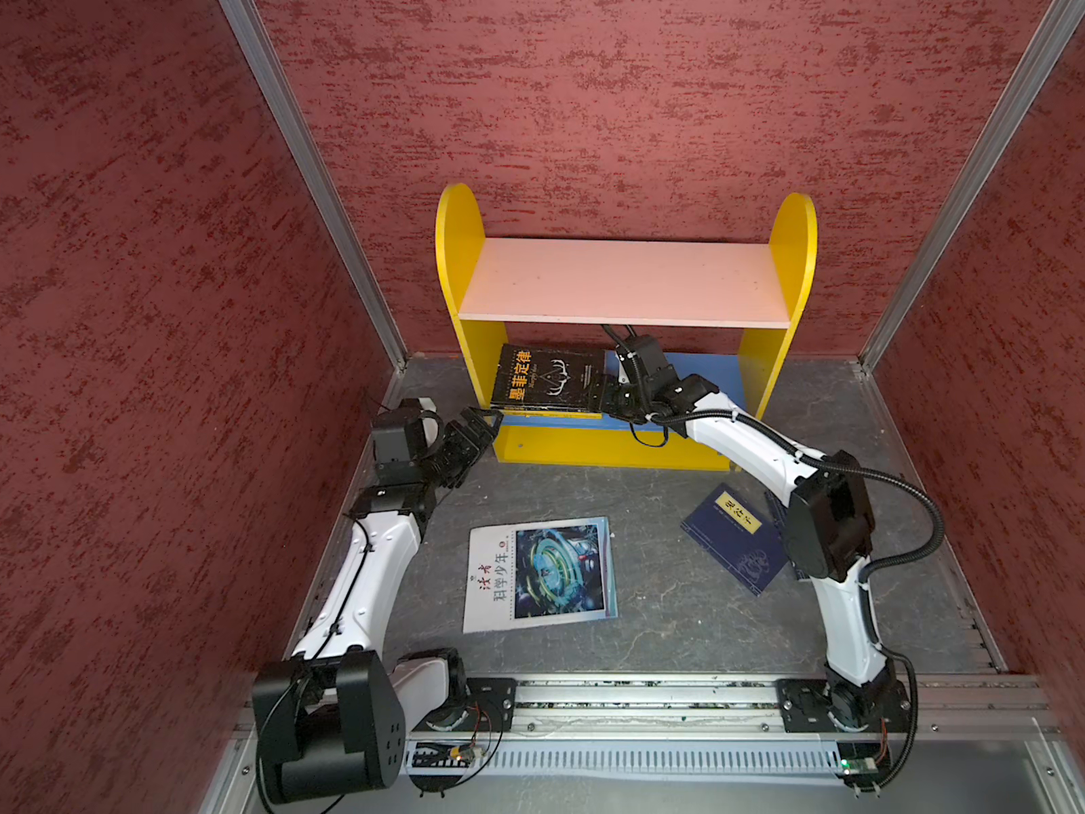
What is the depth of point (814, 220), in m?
0.667
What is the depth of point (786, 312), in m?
0.739
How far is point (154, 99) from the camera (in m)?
0.604
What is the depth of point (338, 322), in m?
1.015
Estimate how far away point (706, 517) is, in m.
0.980
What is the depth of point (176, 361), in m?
0.631
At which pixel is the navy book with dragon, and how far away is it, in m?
(755, 566), 0.899 m
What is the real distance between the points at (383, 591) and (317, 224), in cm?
78.9
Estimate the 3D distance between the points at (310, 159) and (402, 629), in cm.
84.0
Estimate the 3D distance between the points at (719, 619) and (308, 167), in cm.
108.6
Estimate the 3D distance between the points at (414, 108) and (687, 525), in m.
0.886
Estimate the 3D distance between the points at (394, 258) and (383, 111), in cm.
30.1
